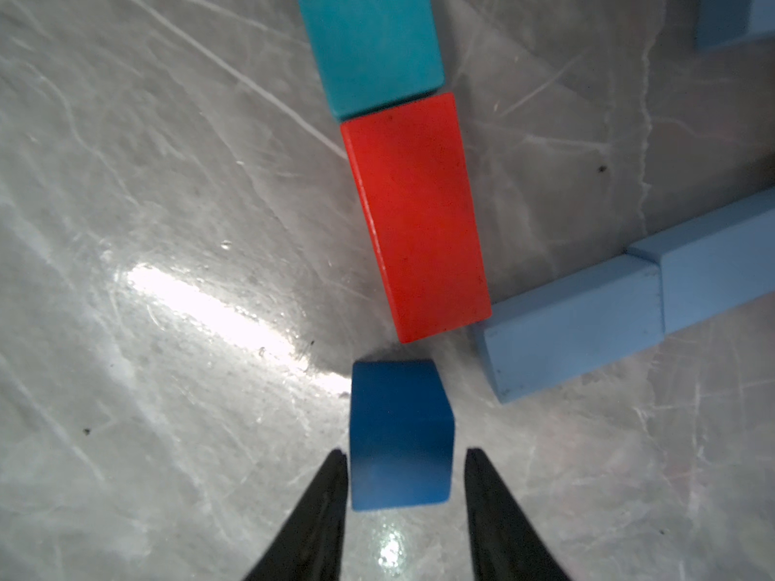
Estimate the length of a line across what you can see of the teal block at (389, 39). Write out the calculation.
Real size ~ 2.9 cm
Edge pixels: (316, 61), (435, 26)
Size in the image = sqrt((435 - 316)**2 + (61 - 26)**2) = 124 px
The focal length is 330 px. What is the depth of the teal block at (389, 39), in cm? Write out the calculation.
Distance from the camera = focal length * real size / size in the image = 330 * 2.9 / 124 = 7.7 cm
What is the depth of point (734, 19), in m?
0.089
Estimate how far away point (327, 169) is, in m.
0.096
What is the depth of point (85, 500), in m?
0.117
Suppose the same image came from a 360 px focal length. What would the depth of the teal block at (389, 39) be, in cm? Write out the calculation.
Distance from the camera = focal length * real size / size in the image = 360 * 2.9 / 124 = 8.4 cm
